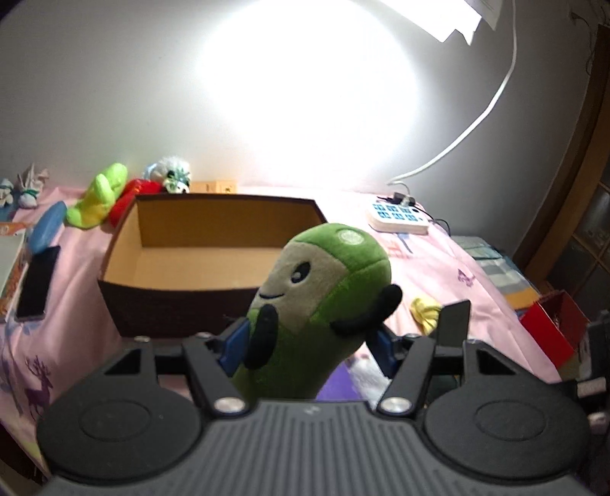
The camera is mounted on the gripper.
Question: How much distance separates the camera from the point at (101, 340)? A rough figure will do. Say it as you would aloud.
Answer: Thirty-one centimetres.

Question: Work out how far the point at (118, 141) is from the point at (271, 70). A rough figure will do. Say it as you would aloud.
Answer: Forty-two centimetres.

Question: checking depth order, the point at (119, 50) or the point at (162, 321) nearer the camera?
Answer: The point at (162, 321).

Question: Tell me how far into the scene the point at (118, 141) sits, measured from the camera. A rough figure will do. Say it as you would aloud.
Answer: Fifty-four centimetres.

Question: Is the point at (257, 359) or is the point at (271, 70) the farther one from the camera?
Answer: The point at (271, 70).

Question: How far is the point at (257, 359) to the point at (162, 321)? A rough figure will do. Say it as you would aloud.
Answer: Twenty-five centimetres.

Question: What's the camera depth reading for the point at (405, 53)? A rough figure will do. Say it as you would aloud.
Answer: Sixty-one centimetres.

